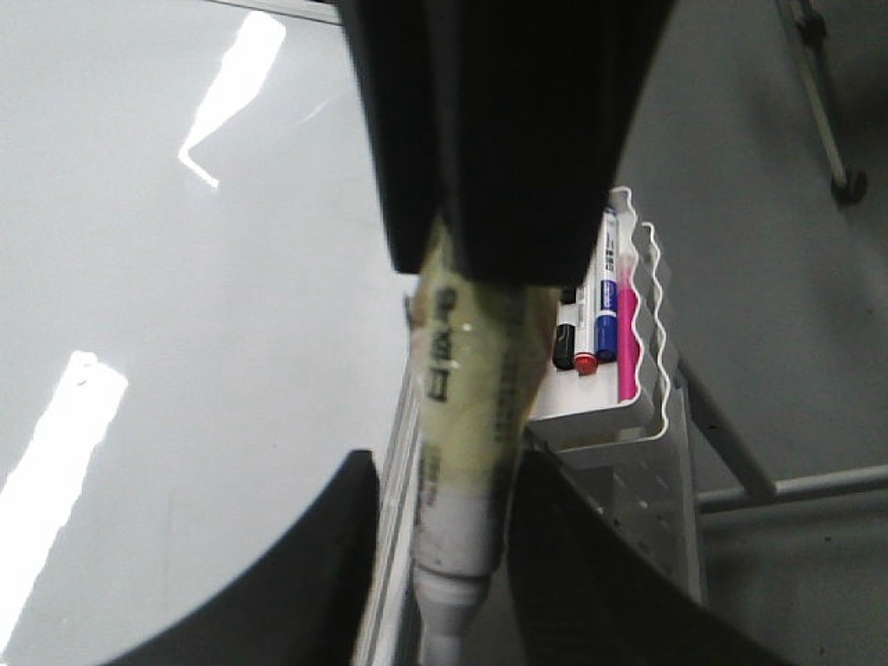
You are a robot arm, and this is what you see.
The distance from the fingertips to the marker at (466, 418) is 0.8 inches.
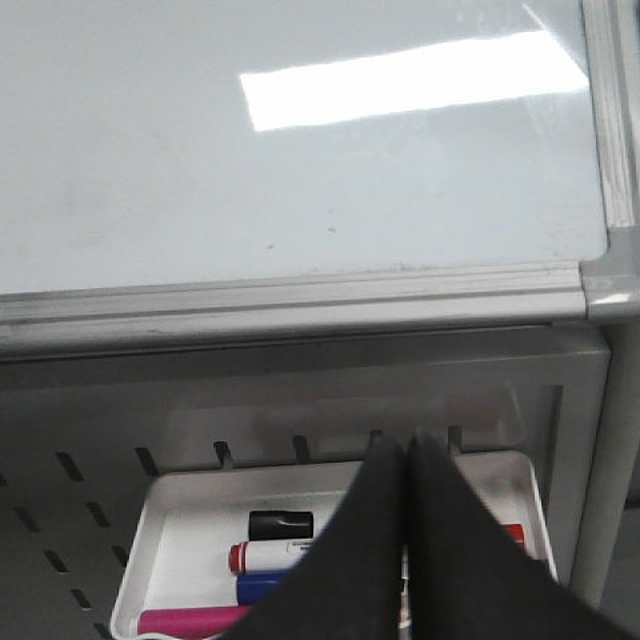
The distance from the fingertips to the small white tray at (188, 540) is 10.3 inches.
